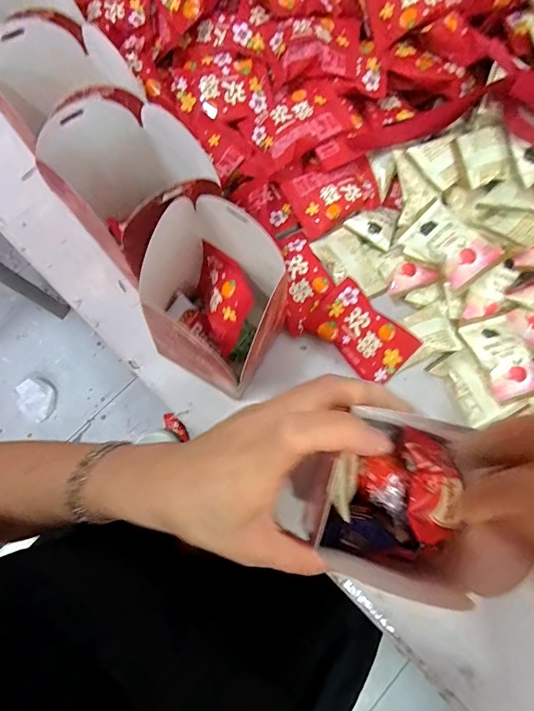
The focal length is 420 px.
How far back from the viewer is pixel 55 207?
36.5 centimetres

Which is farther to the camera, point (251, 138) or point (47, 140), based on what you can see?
point (251, 138)

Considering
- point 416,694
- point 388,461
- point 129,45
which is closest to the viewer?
point 388,461

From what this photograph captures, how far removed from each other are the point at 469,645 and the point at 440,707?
845 millimetres

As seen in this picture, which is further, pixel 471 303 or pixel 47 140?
pixel 471 303

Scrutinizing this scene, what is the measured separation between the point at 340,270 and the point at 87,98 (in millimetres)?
210

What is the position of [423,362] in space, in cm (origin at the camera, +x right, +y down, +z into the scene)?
(12.9, 0.6, 34.2)

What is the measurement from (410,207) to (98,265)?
0.866 ft

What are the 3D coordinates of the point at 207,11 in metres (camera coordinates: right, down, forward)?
(-0.051, -0.295, 0.356)

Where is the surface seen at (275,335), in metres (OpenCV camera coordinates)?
(0.007, -0.016, 0.339)

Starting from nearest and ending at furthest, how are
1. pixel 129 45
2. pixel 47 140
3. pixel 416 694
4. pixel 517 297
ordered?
1. pixel 47 140
2. pixel 517 297
3. pixel 129 45
4. pixel 416 694

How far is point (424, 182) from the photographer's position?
1.044ft

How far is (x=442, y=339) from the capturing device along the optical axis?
33.3cm

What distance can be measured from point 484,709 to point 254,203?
39.8 centimetres

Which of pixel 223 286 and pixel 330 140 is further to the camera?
pixel 330 140

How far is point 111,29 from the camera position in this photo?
36.0 centimetres

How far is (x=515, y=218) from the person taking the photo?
30.4cm

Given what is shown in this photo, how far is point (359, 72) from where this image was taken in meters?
0.336

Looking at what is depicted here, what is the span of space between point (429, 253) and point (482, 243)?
0.123 ft

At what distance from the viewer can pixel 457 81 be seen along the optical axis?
1.057ft

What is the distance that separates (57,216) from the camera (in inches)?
14.34

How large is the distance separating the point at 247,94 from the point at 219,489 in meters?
0.318

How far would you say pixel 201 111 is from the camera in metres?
0.353
